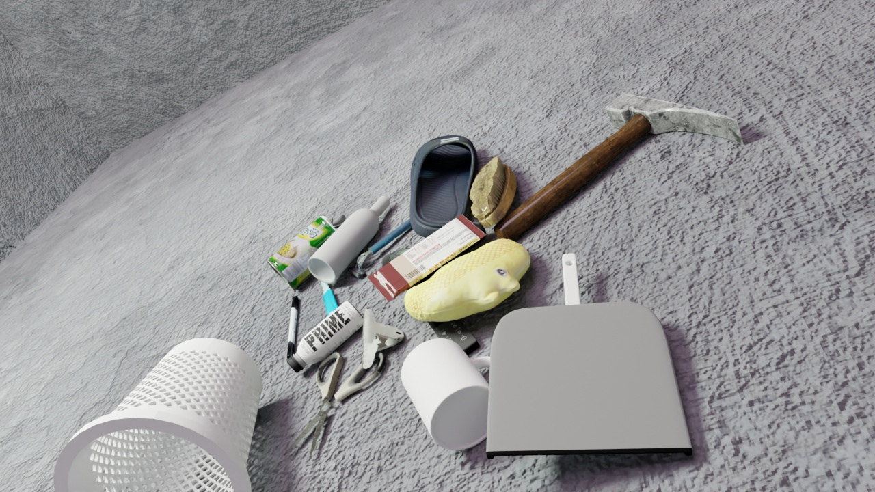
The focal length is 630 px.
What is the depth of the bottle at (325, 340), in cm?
85.4
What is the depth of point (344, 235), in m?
1.01
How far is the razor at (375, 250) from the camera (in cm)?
99.7
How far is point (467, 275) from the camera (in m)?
0.73
